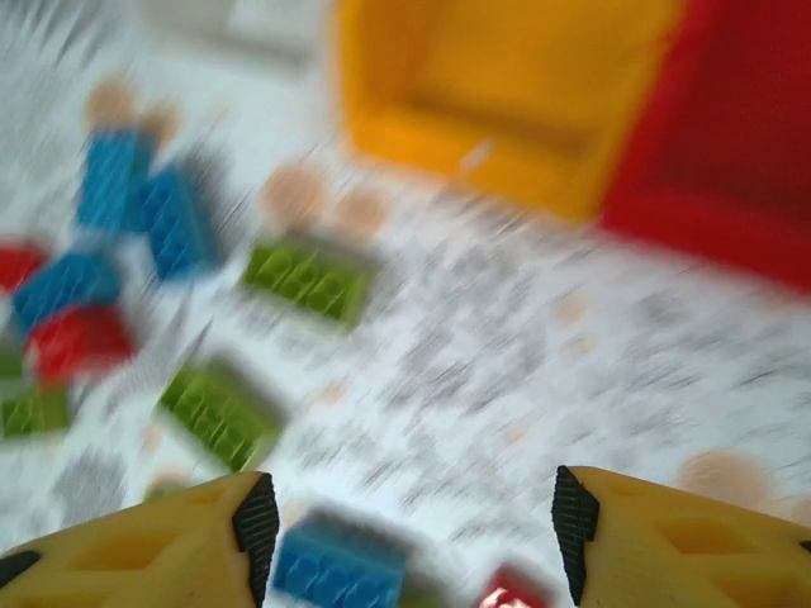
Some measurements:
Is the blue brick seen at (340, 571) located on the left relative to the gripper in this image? yes
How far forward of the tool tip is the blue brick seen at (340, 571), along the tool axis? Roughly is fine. 9 centimeters
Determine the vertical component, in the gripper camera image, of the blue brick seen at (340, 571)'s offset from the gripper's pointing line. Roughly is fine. down: 15 centimeters
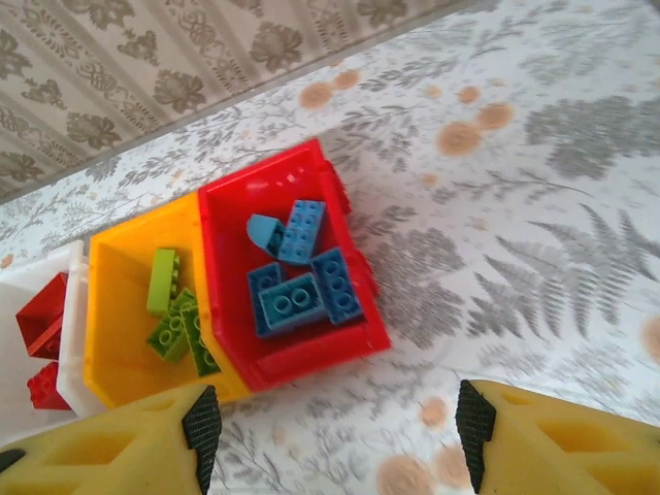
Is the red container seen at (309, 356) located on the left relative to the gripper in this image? yes
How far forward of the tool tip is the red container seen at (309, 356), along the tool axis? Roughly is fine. 18 centimeters
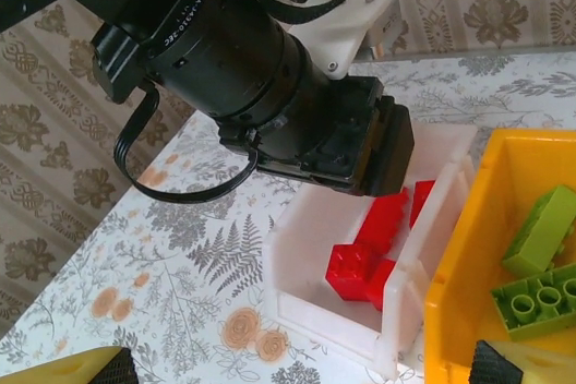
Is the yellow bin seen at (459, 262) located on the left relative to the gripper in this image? no
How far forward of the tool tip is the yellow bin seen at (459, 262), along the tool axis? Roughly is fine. 14 centimeters
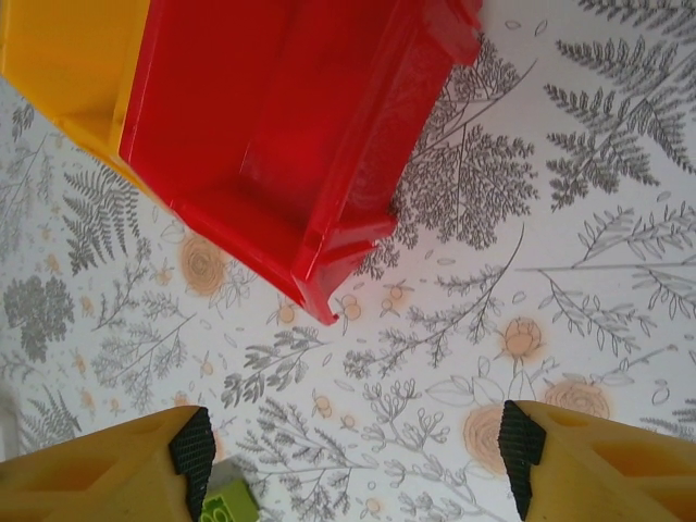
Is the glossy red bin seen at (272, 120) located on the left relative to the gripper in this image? yes
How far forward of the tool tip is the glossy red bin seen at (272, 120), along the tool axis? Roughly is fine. 19 centimeters
